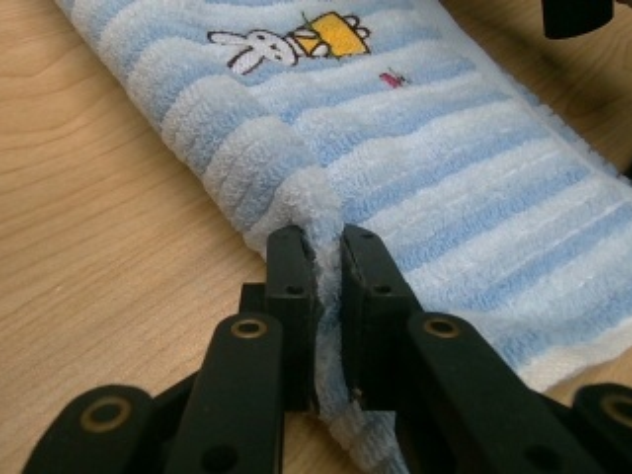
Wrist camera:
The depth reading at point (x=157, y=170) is 0.126 meters.
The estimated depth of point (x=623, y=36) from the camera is 0.232 meters.
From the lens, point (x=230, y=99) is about 0.099 meters away.
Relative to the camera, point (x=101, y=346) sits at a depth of 0.099 meters.
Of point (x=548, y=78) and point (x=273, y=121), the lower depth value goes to point (x=273, y=121).
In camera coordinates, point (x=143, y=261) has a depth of 0.112 meters.
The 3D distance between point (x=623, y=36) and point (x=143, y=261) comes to 0.259 meters.
